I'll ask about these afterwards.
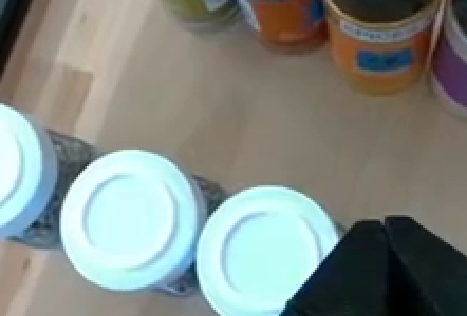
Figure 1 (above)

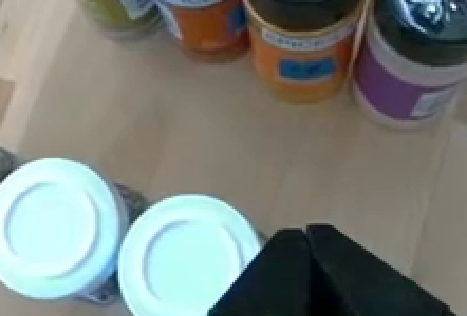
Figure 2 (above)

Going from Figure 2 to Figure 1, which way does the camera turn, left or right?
left

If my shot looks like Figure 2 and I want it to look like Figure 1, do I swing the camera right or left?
left

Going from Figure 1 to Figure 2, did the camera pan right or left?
right

